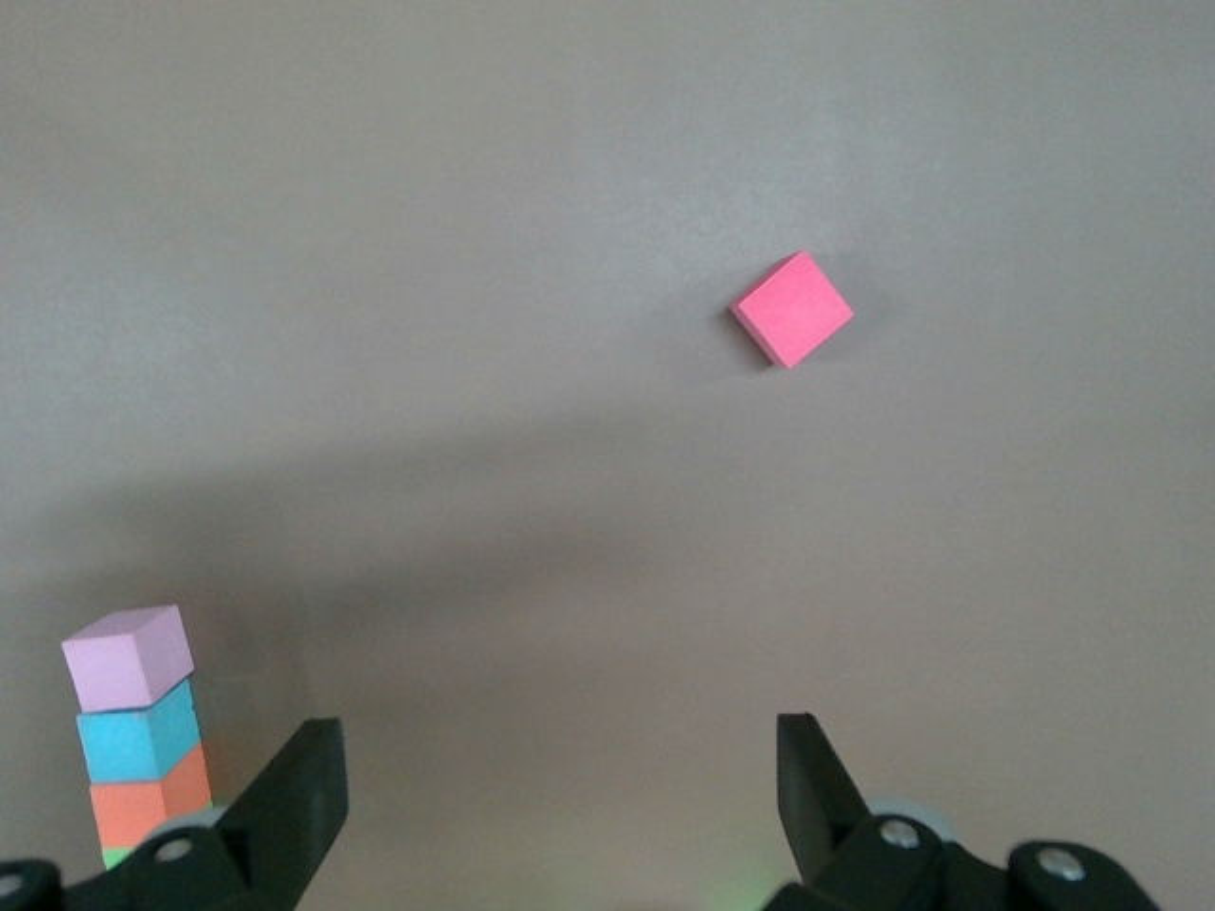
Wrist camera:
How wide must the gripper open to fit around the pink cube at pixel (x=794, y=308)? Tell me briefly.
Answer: About 6.4 centimetres across.
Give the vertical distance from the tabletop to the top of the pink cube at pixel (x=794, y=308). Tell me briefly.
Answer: Its top is 6.0 centimetres up.
